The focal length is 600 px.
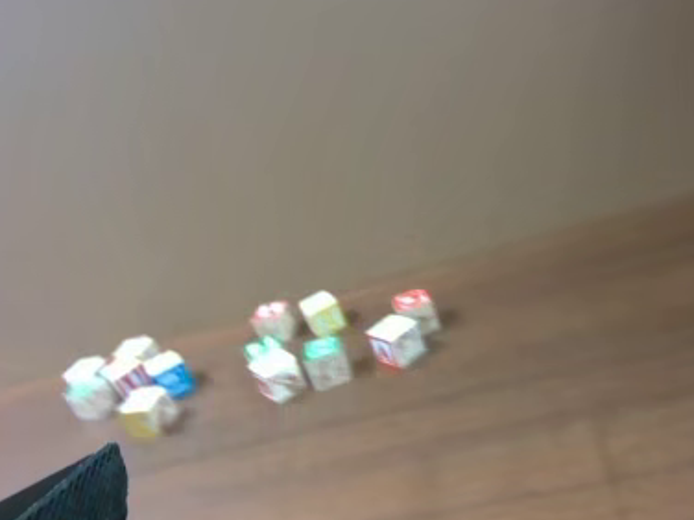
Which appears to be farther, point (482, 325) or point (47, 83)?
point (47, 83)

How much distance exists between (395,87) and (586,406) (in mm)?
342

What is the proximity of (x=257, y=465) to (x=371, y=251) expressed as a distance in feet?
0.888

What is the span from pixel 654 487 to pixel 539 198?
0.355 metres

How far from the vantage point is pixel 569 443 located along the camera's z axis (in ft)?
1.113

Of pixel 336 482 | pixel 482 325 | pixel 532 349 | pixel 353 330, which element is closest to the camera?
pixel 336 482

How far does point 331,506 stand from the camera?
0.368 metres

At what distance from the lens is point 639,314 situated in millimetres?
428

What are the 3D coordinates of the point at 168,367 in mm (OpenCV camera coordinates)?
(-159, 98, 561)

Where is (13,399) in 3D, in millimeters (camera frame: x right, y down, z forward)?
(-366, 155, 703)

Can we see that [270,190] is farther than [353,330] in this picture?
Yes

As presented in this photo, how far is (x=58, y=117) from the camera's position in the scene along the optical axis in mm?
609

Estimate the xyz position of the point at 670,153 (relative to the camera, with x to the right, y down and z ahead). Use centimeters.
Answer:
(32.2, -10.6, 56.2)

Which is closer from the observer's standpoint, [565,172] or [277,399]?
[277,399]

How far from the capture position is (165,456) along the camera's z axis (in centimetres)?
48.6

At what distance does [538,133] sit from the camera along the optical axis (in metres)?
0.568

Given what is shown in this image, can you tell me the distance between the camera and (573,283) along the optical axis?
1.639 ft

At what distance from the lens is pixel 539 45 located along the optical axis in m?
0.536

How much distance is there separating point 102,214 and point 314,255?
0.724ft

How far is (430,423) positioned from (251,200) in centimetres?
31.9

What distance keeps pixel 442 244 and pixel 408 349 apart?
0.179 metres

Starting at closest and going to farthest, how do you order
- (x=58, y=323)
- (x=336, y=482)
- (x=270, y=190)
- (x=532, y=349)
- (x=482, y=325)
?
(x=336, y=482) → (x=532, y=349) → (x=482, y=325) → (x=270, y=190) → (x=58, y=323)

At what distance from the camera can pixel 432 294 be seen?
1.881 ft
